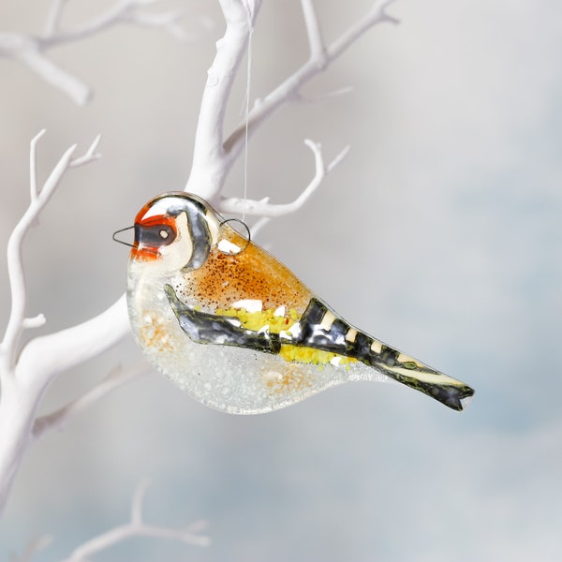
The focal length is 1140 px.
whether the glass bird ornament is farther from the viewer than pixel (67, 339)
no
what is distance of pixel (6, 436) to the camera
0.52 m
does pixel (144, 334) sit further than 0.3 m away from the lens
yes
